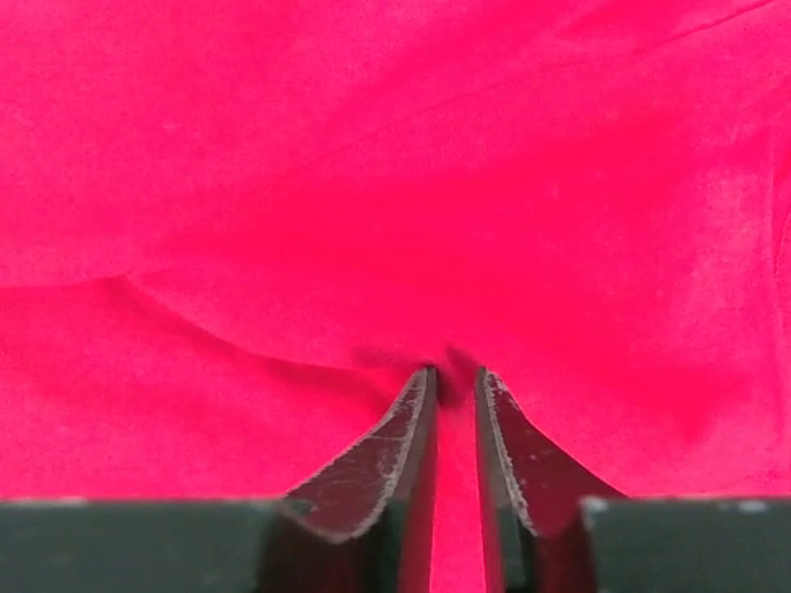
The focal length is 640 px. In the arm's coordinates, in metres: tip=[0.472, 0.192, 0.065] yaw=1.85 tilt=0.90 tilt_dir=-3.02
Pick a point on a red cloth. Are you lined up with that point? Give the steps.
Red cloth: at (435, 151)
Spot straight below the gripper: (433, 371)
Gap right in the picture ~ 0.000 m
Gap up in the picture ~ 0.062 m
Picture right, in the arm's axes = (cos(yaw), sin(yaw)) = (cos(1.85), sin(1.85)) = (-0.276, 0.961)
Picture up, in the arm's axes = (-sin(yaw), cos(yaw)) = (-0.961, -0.276)
Move = gap right * picture right + gap up * picture up = 0.000 * (-0.276, 0.961) + 0.062 * (-0.961, -0.276) = (-0.060, -0.017) m
New position = tip + move = (0.472, 0.192) + (-0.060, -0.017) = (0.412, 0.175) m
Length of the move = sqrt((-0.060)**2 + (-0.017)**2) = 0.062 m
Lined up (within 0.02 m)? 0.062 >= 0.02, so no
